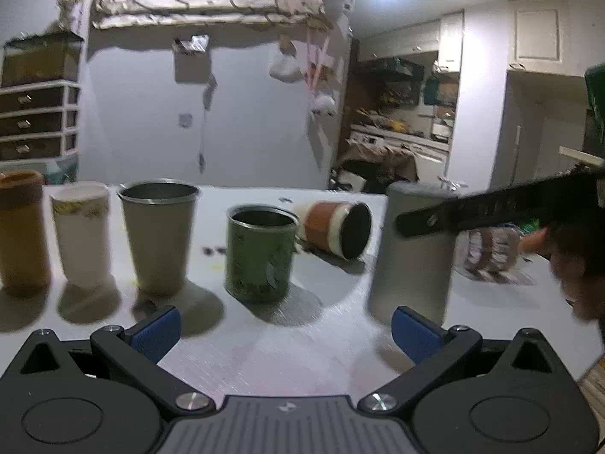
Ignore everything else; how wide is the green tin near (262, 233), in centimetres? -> 7
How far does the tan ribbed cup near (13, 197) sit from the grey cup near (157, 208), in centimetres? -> 15
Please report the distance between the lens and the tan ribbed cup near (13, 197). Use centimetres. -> 21
